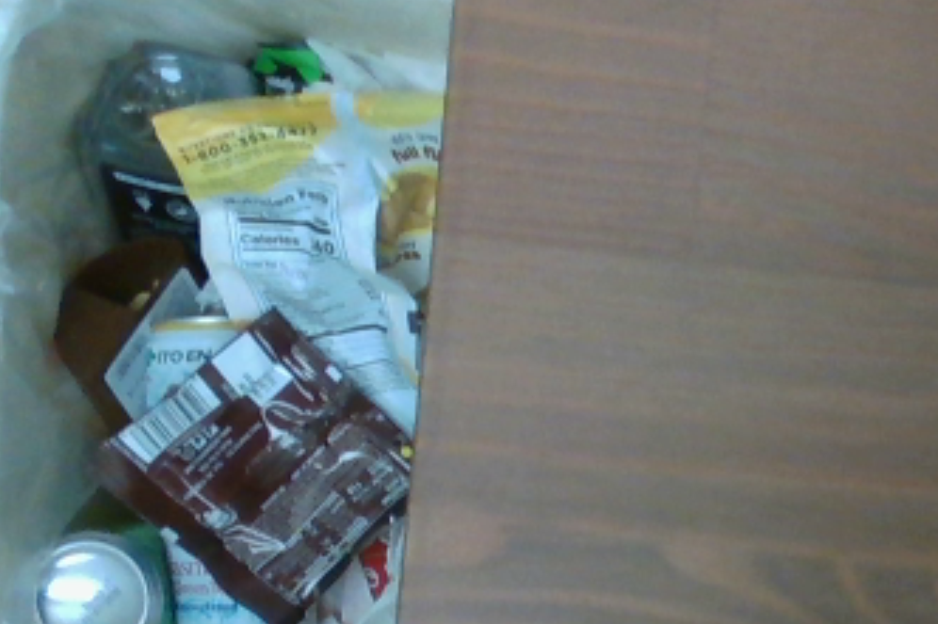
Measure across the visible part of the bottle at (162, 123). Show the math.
Physical size ≈ 8.1 cm
Opposite edges: (126, 237), (186, 52)
Apparent size = √((186 - 126)² + (237 - 52)²) = 194 px
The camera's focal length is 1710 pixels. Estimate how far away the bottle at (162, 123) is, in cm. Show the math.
Depth = focal length · physical size / apparent size = 1710 · 8.1 / 194 = 71.4 cm
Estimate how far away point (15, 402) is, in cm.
66.3
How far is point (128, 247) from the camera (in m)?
0.710
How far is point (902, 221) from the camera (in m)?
0.277
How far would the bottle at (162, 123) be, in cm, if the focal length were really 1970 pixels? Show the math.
Depth = focal length · physical size / apparent size = 1970 · 8.1 / 194 = 82.3 cm
